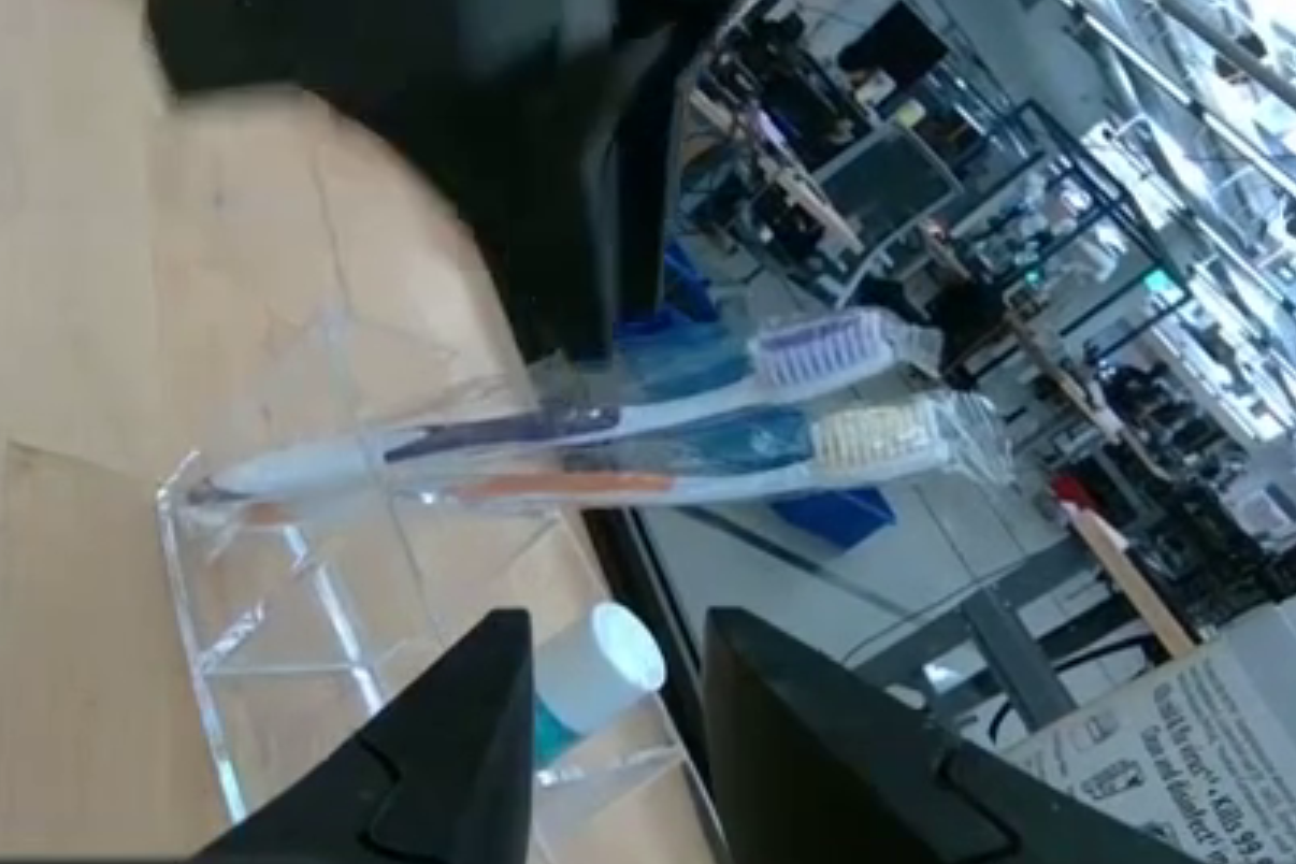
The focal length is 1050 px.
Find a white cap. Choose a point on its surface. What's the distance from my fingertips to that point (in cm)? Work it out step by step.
Where the fingertips would meet: at (615, 648), depth ~ 10.9 cm
White cap: at (598, 668), depth ~ 21.6 cm
Forward = object depth - fingertip depth = 21.6 - 10.9 = 10.7 cm
Right of the fingertips ~ 0.7 cm
Down from the fingertips ~ 2.2 cm
Straight-line distance = sqrt(forward**2 + right**2 + down**2) = sqrt(10.7**2 + 0.7**2 + 2.2**2) = 10.9 cm
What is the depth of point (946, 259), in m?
4.51
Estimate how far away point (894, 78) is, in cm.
441.2
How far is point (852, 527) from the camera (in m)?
3.52
